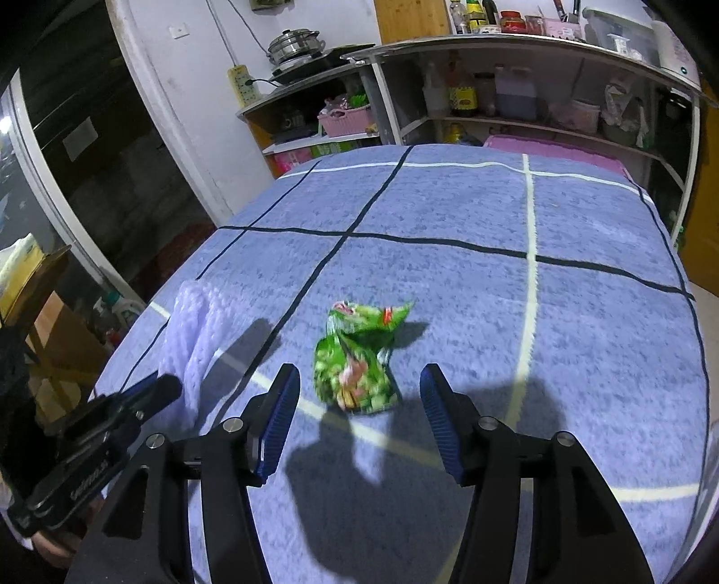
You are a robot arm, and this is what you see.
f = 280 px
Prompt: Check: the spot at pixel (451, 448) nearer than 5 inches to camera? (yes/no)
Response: Yes.

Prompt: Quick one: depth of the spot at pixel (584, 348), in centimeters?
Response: Around 11.9 centimeters.

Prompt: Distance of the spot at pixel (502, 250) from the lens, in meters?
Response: Around 0.189 meters.

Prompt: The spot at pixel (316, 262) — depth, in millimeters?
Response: Around 244 millimeters.

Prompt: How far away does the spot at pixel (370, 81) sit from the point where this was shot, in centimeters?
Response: Around 66.6 centimeters.

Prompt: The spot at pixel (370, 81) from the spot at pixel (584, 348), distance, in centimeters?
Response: Around 90.8 centimeters.

